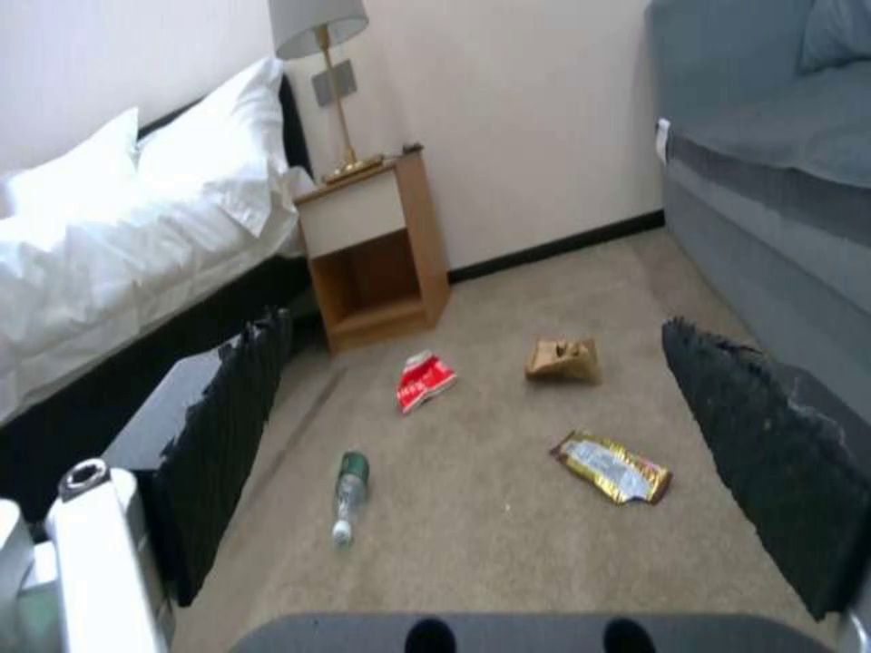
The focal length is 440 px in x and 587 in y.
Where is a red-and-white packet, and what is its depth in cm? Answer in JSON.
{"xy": [427, 377], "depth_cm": 115.3}
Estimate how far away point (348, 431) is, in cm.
111.9
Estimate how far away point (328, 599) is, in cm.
69.2
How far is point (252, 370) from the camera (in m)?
0.10
